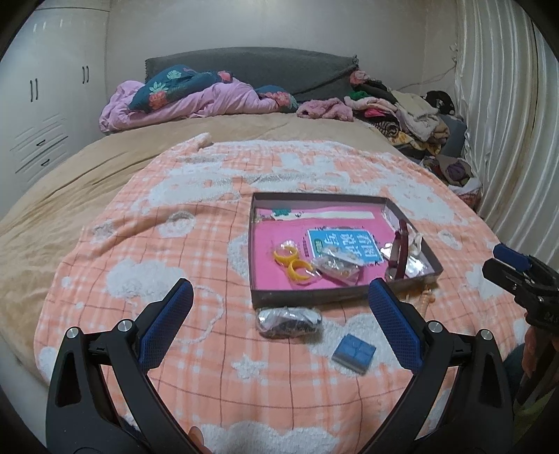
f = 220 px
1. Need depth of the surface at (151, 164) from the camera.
Along the camera's viewing axis, the surface at (151, 164) is 23.6 inches out.
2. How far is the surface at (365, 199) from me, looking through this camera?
The range from the camera to the surface at (365, 199) is 17.5 inches.
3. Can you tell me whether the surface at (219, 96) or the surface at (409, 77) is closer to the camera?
Of the surface at (219, 96) and the surface at (409, 77), the one in front from the camera's view is the surface at (219, 96).
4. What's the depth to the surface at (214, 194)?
The surface at (214, 194) lies at roughly 18.2 inches from the camera.
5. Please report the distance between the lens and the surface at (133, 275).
The distance from the camera to the surface at (133, 275) is 10.8 inches.
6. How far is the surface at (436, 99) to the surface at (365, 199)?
The surface at (436, 99) and the surface at (365, 199) sit about 81.4 inches from each other.
